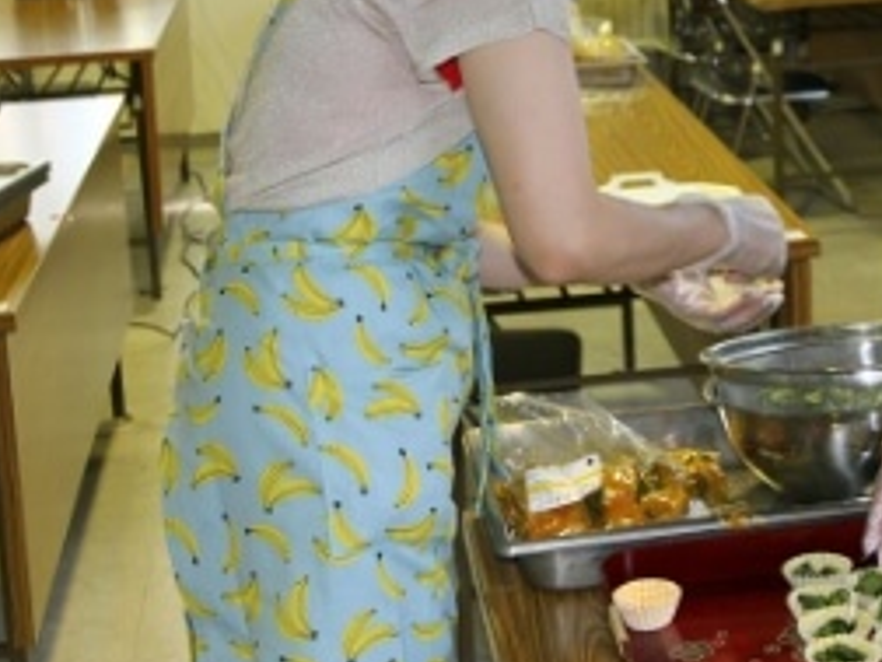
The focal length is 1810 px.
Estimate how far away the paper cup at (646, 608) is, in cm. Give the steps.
Edges: (611, 603), (680, 603)
Physical size ≈ 5.2 cm
Size in pixels = 680 - 611 = 69 px
Depth = focal length · physical size / size in pixels = 1810 · 5.2 / 69 = 136.4 cm
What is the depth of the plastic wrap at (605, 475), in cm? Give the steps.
Edges: (482, 481), (718, 454)
Physical size ≈ 21.6 cm
Size in pixels = √((718 - 482)² + (481 - 454)²) = 238 px
Depth = focal length · physical size / size in pixels = 1810 · 21.6 / 238 = 164.3 cm
